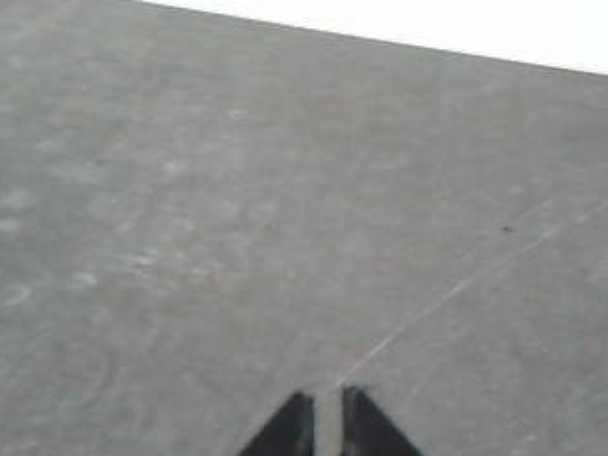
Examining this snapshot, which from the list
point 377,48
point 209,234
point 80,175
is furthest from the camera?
point 377,48

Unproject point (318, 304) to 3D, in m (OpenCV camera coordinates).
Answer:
(0.006, 0.034, 0.384)

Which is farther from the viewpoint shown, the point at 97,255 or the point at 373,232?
the point at 373,232

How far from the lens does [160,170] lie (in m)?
0.475

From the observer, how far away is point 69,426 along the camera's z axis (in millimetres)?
305

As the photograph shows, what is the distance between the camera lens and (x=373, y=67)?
0.658m

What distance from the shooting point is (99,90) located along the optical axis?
1.822ft

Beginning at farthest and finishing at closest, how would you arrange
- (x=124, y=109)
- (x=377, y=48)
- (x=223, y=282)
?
(x=377, y=48) → (x=124, y=109) → (x=223, y=282)

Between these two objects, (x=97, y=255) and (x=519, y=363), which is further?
(x=97, y=255)

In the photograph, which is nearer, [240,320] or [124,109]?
[240,320]

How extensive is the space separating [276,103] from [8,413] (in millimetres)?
318

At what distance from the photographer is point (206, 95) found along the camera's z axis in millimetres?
570

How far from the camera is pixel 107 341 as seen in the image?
13.65 inches

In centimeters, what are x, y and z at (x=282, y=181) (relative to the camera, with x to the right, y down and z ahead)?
(-1.2, -2.6, 47.9)

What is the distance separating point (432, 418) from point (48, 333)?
155 mm

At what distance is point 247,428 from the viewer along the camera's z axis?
1.030 ft

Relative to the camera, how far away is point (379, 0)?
0.698 meters

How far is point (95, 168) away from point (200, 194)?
0.198ft

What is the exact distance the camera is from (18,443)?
0.296 meters

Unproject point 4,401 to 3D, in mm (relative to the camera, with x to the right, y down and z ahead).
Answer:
(-106, 62, 311)

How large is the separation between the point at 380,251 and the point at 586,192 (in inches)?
6.26

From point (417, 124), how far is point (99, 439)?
339 mm

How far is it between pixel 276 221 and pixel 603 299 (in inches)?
6.53
